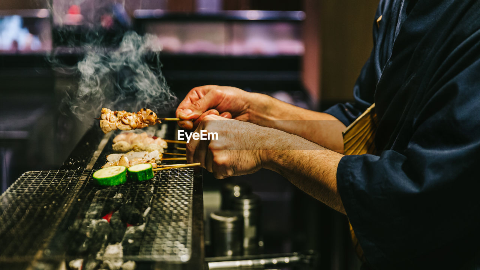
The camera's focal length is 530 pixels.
Query: what is distance of the bamboo skewer located at 176,167 to the camera
Result: 803 mm.
Query: Can you tell me which is farther away, the point at 375,194 or the skewered meat located at 126,119?
Result: The skewered meat located at 126,119.
Query: Length of the straight line joining the bamboo skewer located at 176,167 and the skewered meat located at 126,119?
Result: 119 mm.
Query: For this image, determine the depth of the point at 31,192.
Result: 724 mm.
Query: Tell me how far it is between the green zucchini slice located at 111,176 and the point at 83,94.
Result: 183 mm.
Query: what's the real distance the point at 375,194 to the point at 388,174
Result: 30 mm.
Query: What's the distance to the green zucchini slice located at 111,176 from the camera position?
Result: 753 mm.
